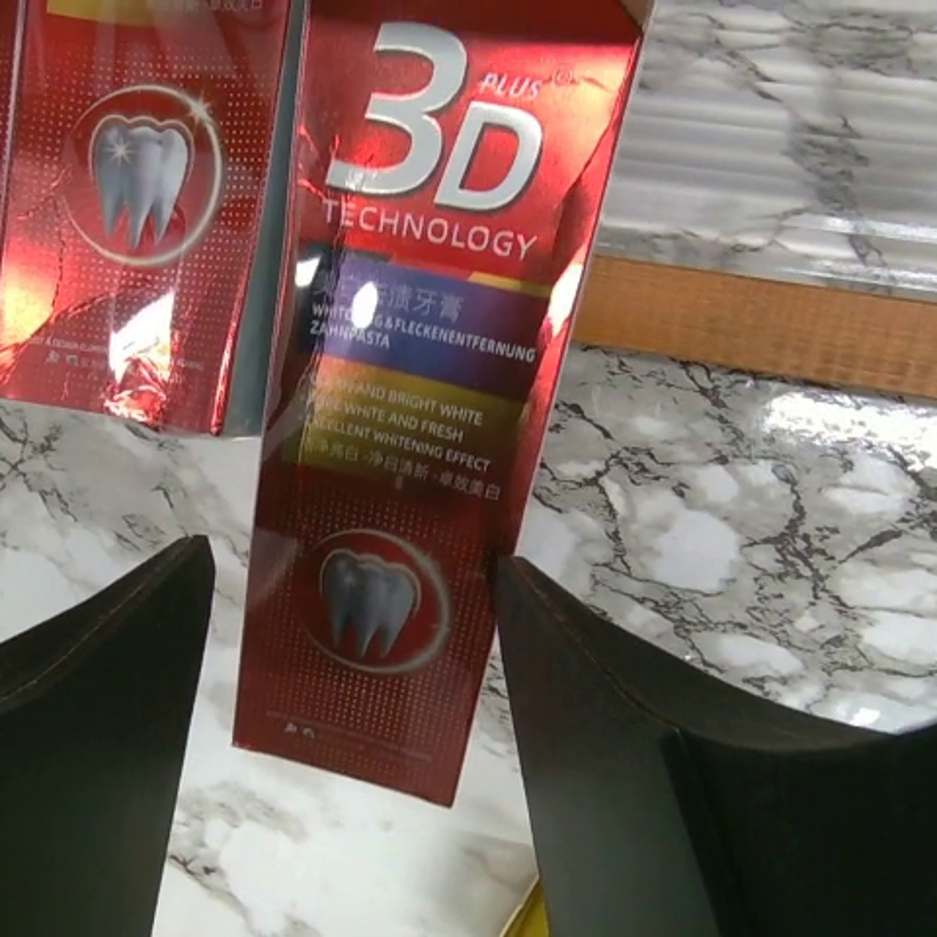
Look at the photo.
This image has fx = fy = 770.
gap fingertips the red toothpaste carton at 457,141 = 8.1cm
